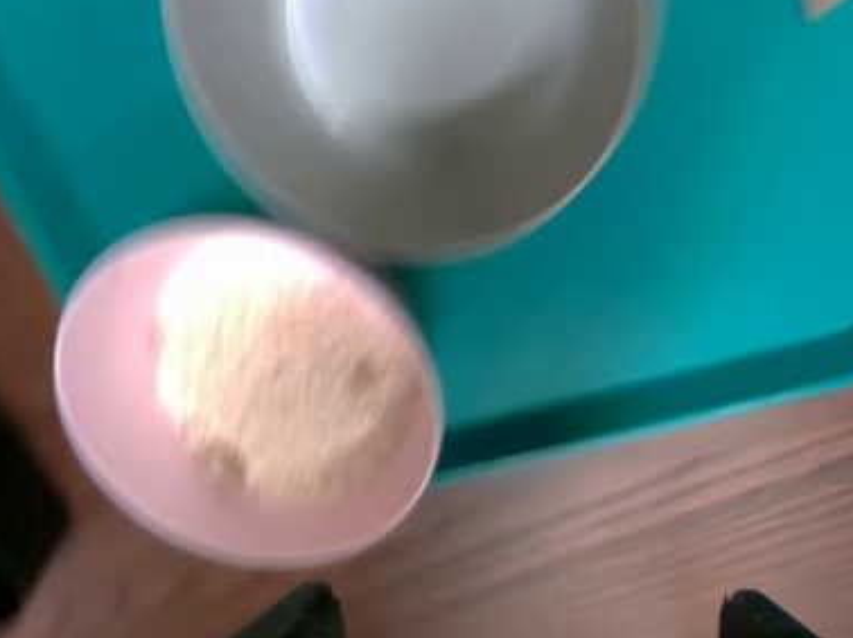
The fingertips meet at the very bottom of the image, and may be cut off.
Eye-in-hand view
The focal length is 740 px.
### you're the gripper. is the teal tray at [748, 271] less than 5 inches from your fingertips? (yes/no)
no

